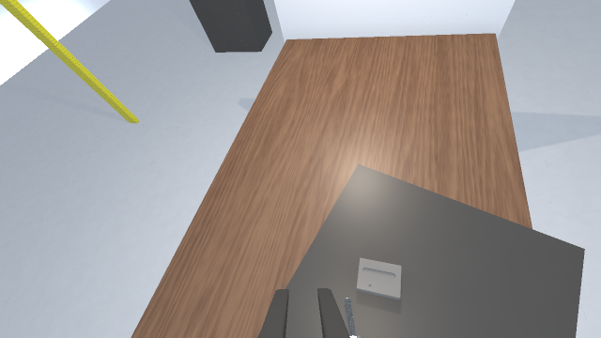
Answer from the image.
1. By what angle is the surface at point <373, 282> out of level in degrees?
2
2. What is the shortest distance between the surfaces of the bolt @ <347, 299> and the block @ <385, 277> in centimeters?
1.7
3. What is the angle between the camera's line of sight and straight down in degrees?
35
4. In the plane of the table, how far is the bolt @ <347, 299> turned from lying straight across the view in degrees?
86
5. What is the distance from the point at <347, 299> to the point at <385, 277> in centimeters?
7.4
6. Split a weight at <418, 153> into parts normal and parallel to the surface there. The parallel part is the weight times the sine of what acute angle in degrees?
0
